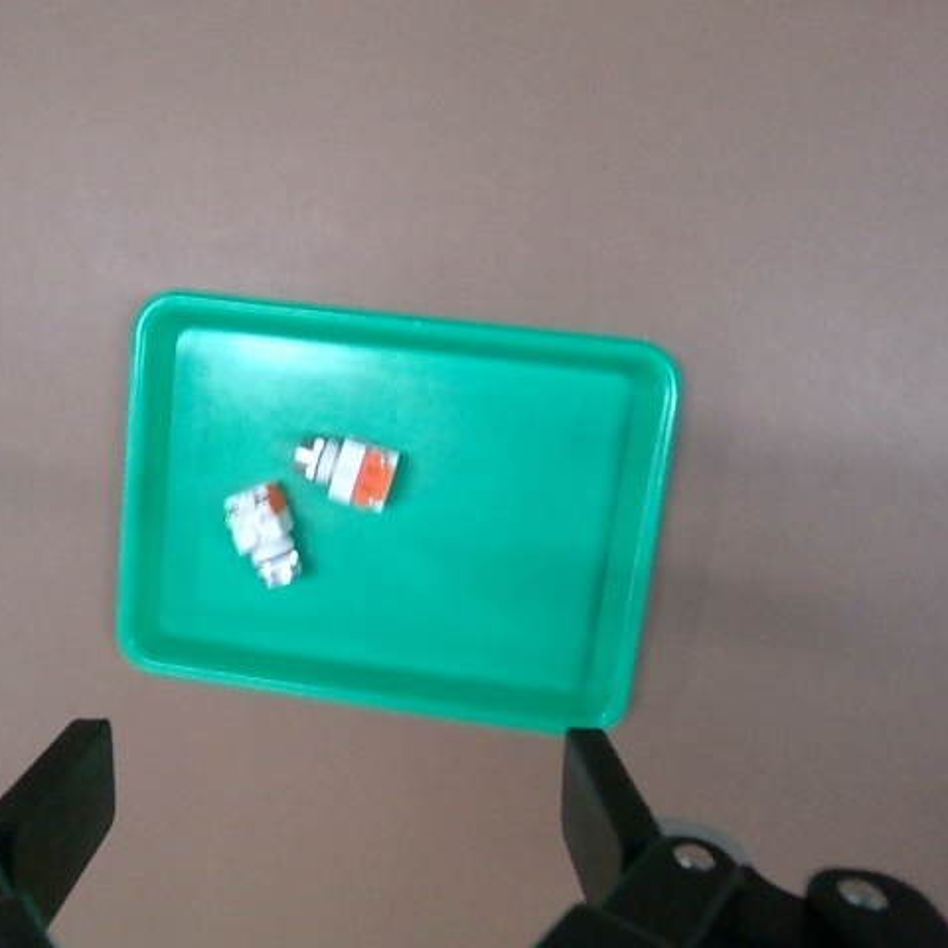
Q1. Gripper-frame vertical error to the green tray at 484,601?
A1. down: 47 mm

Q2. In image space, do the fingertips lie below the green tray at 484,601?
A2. yes

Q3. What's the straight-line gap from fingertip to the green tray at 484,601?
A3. 352 mm

